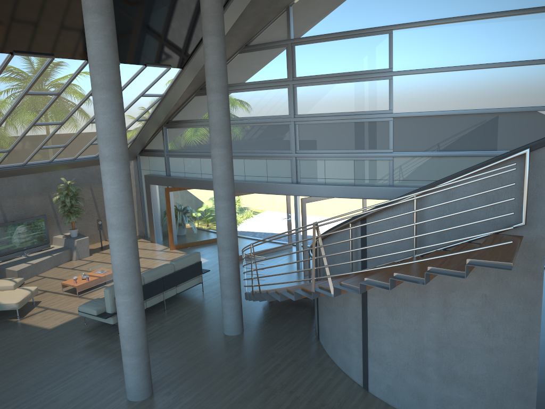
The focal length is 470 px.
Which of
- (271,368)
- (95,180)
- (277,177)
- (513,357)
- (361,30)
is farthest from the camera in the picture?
(95,180)

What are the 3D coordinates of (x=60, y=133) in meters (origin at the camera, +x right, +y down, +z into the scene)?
(-5.33, -1.78, 11.85)

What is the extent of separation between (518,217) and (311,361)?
4.16 metres

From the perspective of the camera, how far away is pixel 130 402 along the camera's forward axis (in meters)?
6.81

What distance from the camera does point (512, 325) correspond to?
514cm

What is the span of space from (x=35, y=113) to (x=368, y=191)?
760 centimetres

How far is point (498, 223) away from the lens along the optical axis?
5.04 m

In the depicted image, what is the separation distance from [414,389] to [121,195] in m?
4.58

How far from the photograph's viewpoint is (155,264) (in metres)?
13.4

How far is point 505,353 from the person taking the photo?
17.2ft

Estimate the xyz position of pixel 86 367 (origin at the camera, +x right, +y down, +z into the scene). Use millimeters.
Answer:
(-3099, 2709, 7863)

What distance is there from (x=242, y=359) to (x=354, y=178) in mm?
5253

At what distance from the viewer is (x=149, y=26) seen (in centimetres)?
927

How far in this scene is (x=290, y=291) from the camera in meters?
5.99

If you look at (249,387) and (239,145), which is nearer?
(249,387)

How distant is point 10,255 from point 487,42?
1312cm

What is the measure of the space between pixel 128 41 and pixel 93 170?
7.45 metres

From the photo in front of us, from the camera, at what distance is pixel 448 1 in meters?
9.67

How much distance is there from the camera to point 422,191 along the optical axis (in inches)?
163

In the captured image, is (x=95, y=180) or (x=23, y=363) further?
(x=95, y=180)

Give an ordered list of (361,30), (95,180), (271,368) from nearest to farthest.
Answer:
(271,368) → (361,30) → (95,180)

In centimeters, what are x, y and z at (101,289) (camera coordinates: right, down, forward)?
(-418, 209, 1153)

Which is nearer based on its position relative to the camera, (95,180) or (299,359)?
(299,359)
